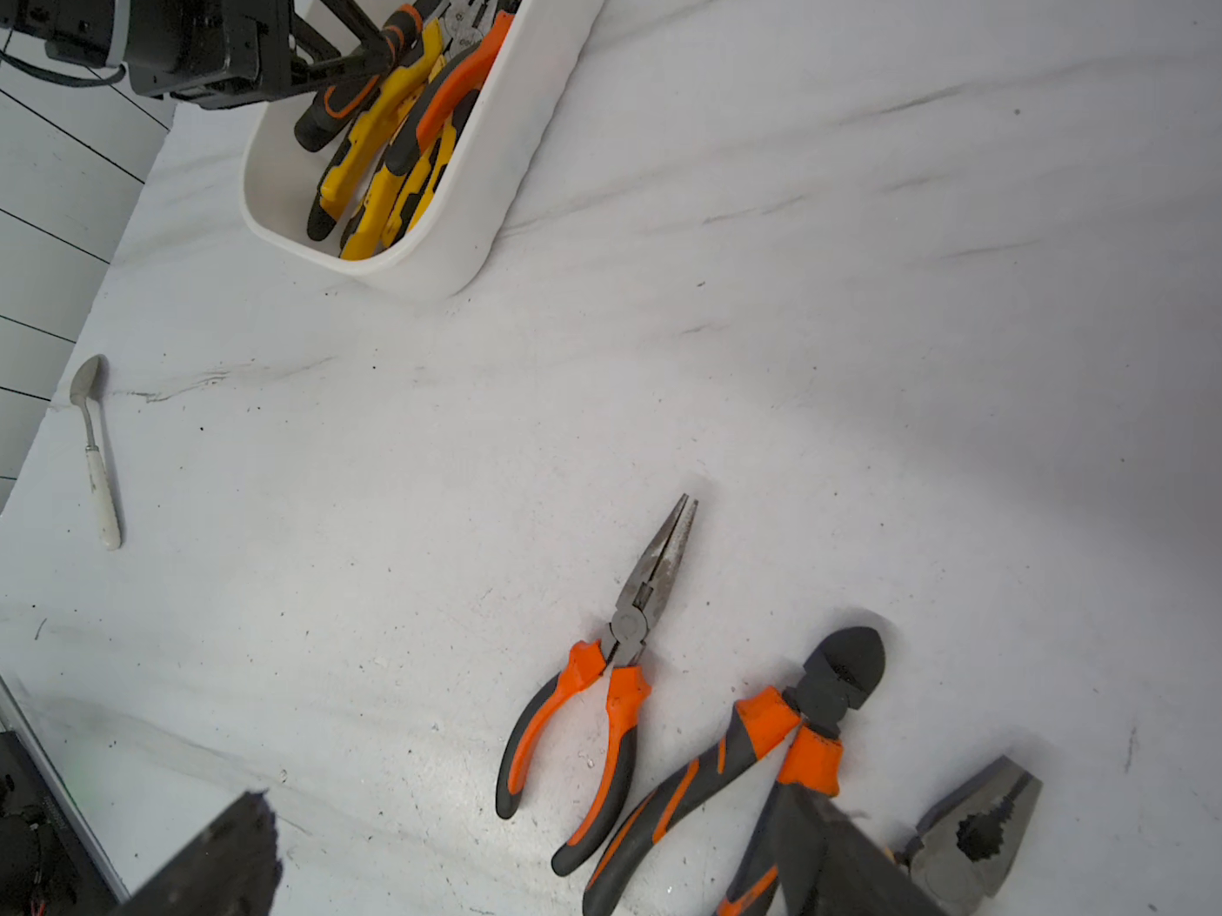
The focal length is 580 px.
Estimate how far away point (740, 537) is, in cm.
25.8
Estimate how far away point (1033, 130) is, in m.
0.234
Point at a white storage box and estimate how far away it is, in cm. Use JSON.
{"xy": [434, 259], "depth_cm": 30.2}
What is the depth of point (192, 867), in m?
0.076
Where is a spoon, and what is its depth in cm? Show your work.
Location: (80, 393)
Opposite edges: (85, 360), (102, 540)
Apparent size = sqrt((102 - 85)^2 + (540 - 360)^2) = 181 px
Real size: about 15.6 cm
Depth = focal length * real size / apparent size = 580 * 15.6 / 181 = 50.0 cm
